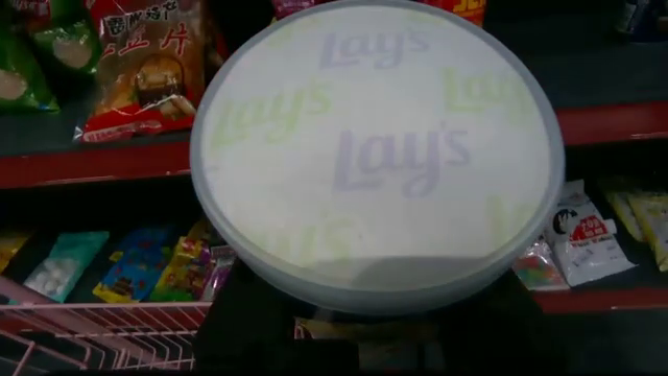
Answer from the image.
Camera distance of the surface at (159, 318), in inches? Its depth is about 19.7 in.
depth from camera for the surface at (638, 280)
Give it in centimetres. Approximately 65.9 cm.
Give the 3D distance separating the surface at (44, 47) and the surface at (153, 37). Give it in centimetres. roughly 26.7 cm
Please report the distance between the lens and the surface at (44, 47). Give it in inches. Maybe 21.9 in.
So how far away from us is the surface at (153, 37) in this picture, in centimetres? Its depth is about 44.7 cm.
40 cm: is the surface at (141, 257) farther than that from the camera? Yes.
